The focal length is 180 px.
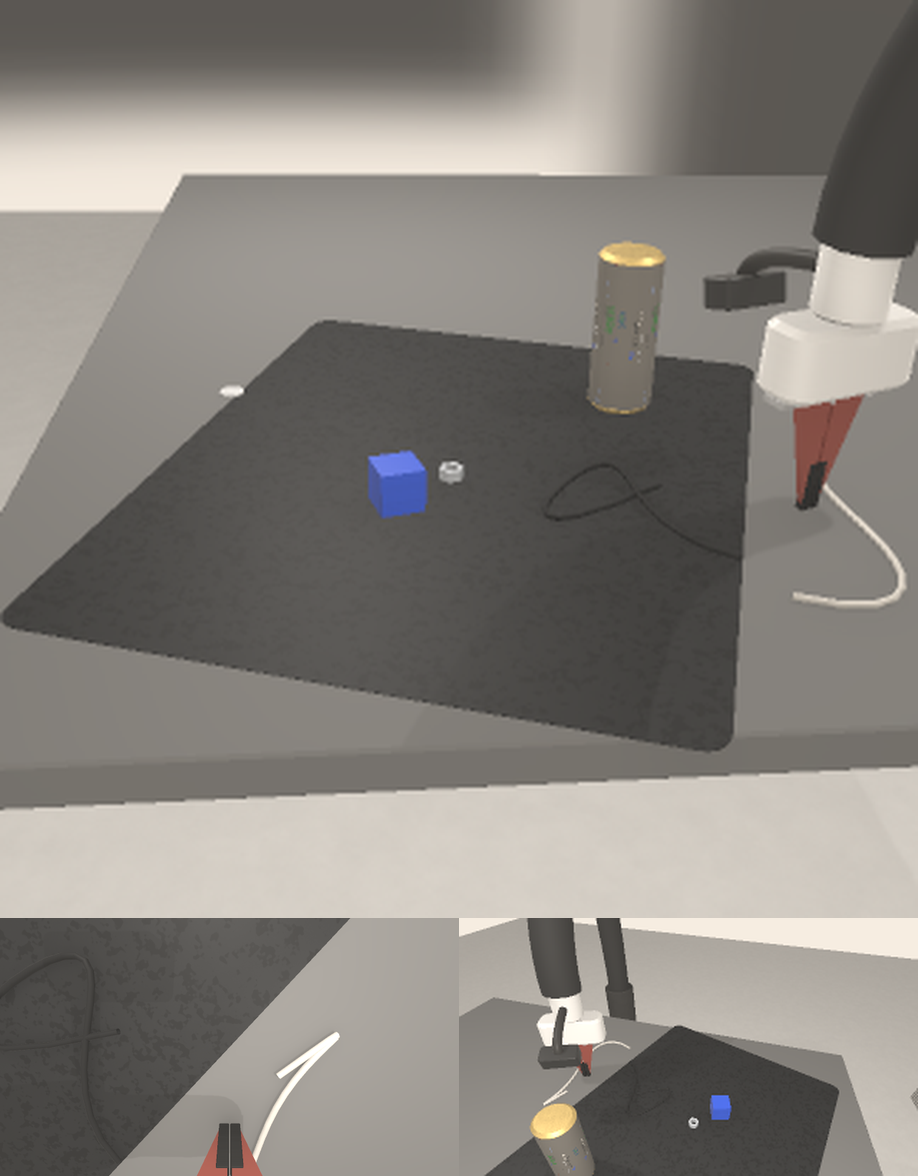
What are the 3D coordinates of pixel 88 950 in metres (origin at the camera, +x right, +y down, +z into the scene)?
(-0.087, -0.059, 0.111)

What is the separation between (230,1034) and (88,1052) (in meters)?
0.10

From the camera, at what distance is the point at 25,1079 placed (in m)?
0.13

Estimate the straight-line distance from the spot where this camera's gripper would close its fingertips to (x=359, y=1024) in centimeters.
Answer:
11.6

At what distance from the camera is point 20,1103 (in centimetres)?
13.8

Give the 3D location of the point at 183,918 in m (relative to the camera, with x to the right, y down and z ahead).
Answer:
(-0.027, -0.076, 0.106)

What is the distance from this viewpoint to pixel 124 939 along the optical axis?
11.0 cm

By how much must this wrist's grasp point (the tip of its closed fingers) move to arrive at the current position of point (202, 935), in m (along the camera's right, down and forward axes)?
(-0.016, -0.127, -0.029)

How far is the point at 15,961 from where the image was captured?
0.11 metres

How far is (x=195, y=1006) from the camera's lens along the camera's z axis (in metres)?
0.12

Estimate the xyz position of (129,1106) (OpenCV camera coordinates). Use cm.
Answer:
(-7.6, 4.5, 13.7)

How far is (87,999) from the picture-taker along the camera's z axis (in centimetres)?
11.4

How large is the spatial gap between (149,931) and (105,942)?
0.095ft

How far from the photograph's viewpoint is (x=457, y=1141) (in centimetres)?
13.9

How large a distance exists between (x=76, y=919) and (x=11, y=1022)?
8.4cm

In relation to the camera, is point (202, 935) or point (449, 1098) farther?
point (449, 1098)

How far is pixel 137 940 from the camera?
0.360ft

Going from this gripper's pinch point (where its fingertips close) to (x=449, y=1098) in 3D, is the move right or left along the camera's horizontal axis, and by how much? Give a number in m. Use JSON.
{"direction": "right", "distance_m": 0.159}

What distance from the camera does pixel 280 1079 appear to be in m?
0.13

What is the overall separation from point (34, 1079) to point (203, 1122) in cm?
12.8

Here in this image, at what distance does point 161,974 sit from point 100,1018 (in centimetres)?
5.2

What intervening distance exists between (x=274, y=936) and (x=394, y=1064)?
0.12 meters
